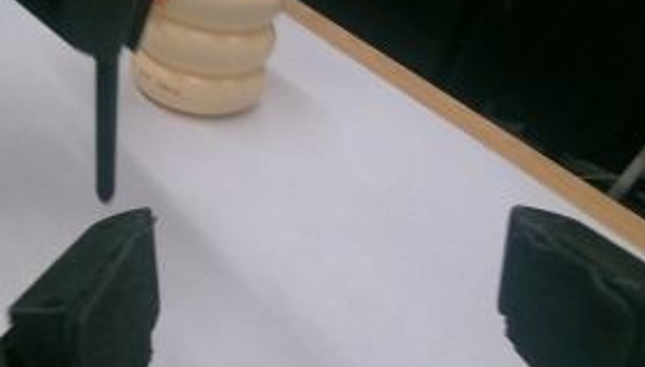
point (179, 96) or point (360, 36) in front = point (179, 96)
point (82, 36) observed depth = 143 millimetres
point (523, 365) vs point (135, 152) nearer camera = point (523, 365)
distance between point (523, 365) and point (179, 96) = 271 millimetres
